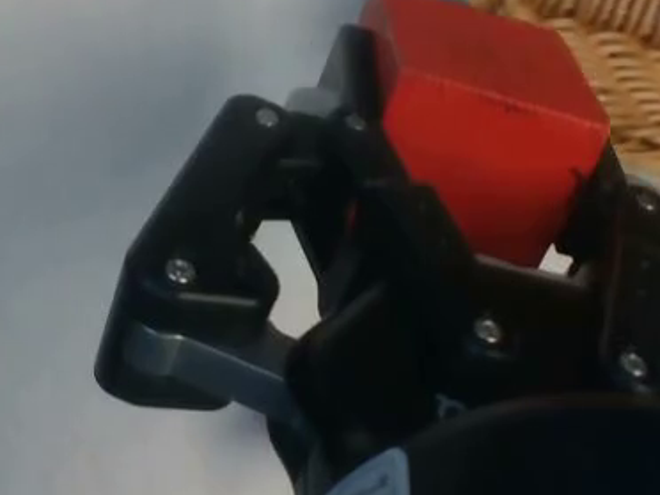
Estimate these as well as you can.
How far does pixel <270, 61> lie from the point of view of this shot (millimeters)? No need to be exact. Just the number.
359

How much distance separates the camera from pixel <27, 203> (millimeters)? No need to be exact. Just the number.
360

Tell me the distance from the viewpoint to pixel <34, 15>. [millimeters] No need to be exact. Just the number.
335

depth of pixel <0, 176>
[millimeters] No need to be exact. Just the number.
353

distance camera pixel <78, 307>
[millimeters] No need to be exact. Just the number.
381

Let me know the depth of pixel <229, 323>. [millimeters] No need to be exact. Just the number.
151

please estimate depth for pixel <653, 6>
[millimeters] No need to be exact. Just the number.
367

